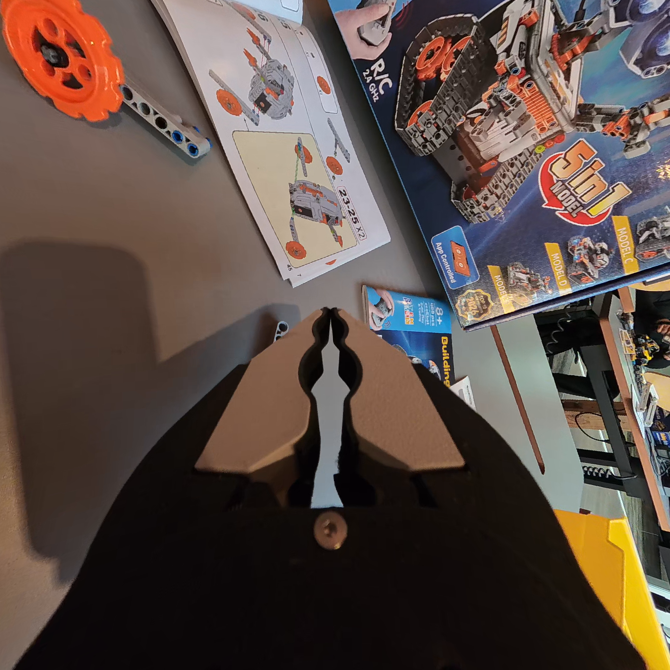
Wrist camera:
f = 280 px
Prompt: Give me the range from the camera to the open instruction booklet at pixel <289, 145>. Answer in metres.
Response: 0.201 m

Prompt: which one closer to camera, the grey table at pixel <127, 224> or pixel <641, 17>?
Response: the grey table at pixel <127, 224>

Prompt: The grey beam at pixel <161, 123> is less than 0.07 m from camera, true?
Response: no

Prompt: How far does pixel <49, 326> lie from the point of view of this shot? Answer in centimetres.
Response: 11.3 cm

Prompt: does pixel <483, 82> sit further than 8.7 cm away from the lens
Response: yes

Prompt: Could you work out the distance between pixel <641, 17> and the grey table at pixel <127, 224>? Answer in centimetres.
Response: 32.2 cm

